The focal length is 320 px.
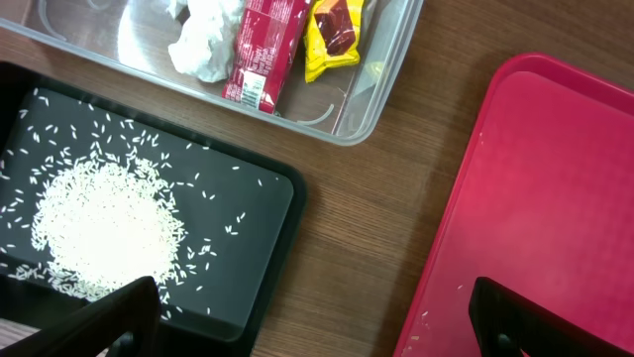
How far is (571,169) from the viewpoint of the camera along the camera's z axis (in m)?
0.33

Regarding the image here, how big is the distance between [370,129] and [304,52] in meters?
0.13

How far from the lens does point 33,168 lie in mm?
274

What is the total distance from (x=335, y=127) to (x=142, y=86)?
0.582ft

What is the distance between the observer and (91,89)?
28.1 centimetres

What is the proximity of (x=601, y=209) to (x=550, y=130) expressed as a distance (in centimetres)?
10.3

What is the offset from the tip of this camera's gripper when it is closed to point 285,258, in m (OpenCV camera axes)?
(-0.029, 0.039, 0.201)

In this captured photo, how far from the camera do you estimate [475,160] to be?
319 mm

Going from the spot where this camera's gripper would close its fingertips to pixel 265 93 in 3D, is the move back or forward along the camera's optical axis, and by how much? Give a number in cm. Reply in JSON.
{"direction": "forward", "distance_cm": 17.0}

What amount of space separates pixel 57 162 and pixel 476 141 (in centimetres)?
38.6

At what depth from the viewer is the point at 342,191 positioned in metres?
0.31

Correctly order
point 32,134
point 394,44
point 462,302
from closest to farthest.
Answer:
1. point 394,44
2. point 32,134
3. point 462,302

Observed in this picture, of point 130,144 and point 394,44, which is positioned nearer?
point 394,44

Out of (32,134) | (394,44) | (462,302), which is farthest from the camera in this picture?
(462,302)

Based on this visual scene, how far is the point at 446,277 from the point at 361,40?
0.24m

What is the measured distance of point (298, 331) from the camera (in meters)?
0.31

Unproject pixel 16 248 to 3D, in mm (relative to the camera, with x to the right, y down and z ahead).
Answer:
(-260, 59, 275)

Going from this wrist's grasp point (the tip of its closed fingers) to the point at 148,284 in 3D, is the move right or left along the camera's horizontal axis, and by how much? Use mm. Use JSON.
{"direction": "left", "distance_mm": 47}

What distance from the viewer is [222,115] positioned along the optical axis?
293mm

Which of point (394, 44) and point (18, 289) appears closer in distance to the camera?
point (394, 44)

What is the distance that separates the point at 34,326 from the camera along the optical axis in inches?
10.37

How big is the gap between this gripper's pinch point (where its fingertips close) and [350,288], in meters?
0.23

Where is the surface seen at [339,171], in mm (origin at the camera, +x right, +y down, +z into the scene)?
(20, -8, 307)

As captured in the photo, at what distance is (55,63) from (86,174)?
0.326ft

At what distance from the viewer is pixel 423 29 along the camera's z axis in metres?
0.31

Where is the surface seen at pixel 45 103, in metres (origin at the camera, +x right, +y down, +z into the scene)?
(-0.235, -0.065, 0.273)

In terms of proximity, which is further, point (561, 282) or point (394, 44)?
point (561, 282)
